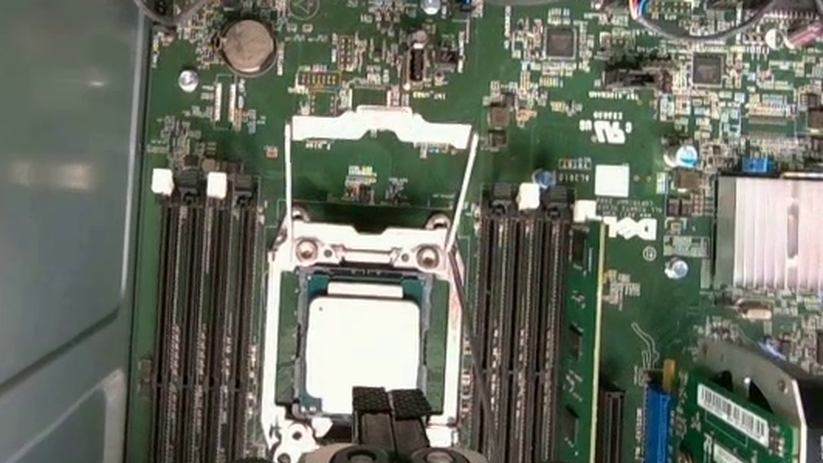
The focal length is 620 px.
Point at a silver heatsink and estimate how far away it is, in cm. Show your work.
Location: (771, 231)
Edges: (768, 178), (768, 288)
Apparent size = 288 - 178 = 110 px
Actual size ~ 4.1 cm
Distance = focal length * actual size / apparent size = 620 * 4.1 / 110 = 23.1 cm
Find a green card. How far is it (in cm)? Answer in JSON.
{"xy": [746, 432], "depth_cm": 18.2}
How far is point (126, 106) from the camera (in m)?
0.230
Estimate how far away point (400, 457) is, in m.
0.113
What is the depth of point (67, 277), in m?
0.187
